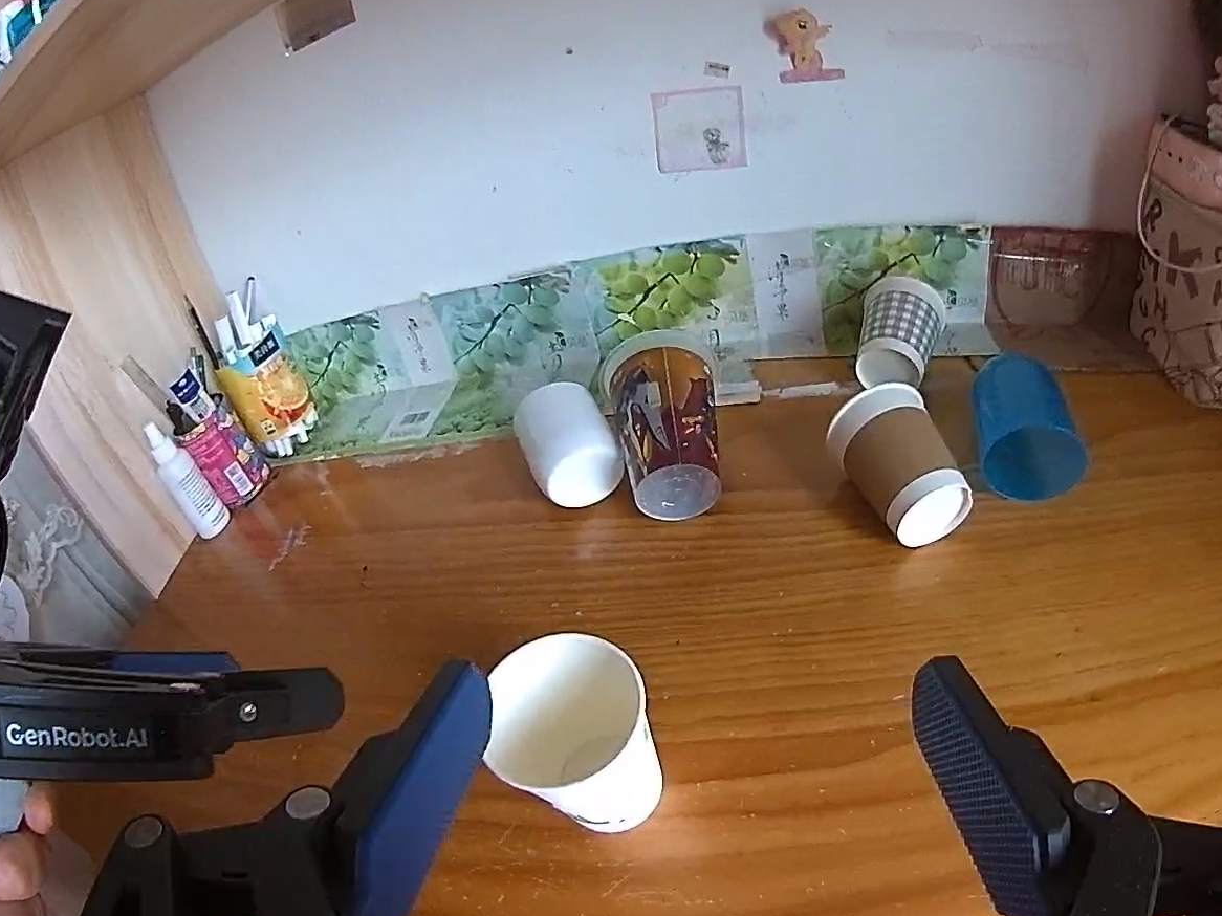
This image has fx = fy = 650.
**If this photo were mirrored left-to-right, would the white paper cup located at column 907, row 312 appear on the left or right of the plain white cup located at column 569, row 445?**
left

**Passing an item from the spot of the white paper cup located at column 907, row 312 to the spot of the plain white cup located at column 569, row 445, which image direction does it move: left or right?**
left

